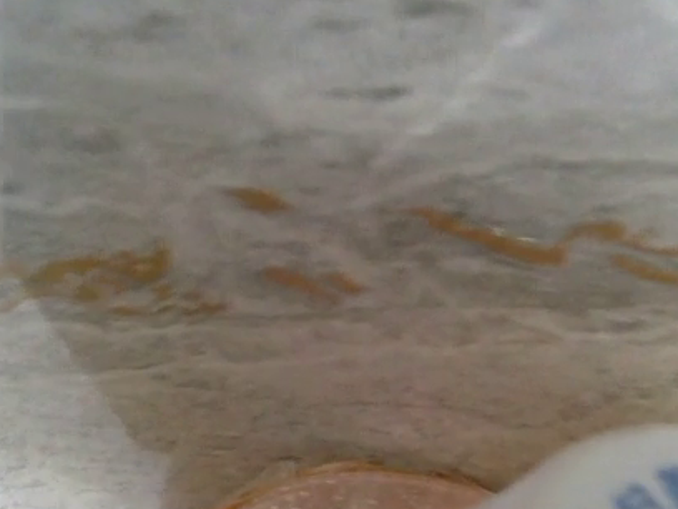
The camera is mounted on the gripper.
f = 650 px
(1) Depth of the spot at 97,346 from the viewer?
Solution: 0.068m.
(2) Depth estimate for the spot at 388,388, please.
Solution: 0.067m.
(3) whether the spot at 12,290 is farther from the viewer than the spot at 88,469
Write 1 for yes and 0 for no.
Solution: 0
